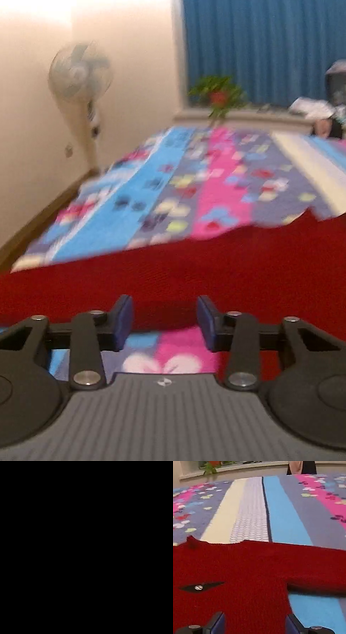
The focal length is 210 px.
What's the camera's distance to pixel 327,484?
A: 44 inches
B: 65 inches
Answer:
A
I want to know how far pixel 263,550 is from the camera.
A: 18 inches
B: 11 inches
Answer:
A
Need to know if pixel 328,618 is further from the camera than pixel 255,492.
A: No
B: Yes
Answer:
A
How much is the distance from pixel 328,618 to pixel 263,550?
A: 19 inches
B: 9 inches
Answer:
B
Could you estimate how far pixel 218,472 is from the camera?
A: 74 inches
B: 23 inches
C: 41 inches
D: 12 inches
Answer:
A
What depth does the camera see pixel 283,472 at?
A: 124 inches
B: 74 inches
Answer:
B
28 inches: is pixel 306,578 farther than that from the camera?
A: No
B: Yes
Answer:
A
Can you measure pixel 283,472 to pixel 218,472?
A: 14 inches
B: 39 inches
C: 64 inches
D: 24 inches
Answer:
D
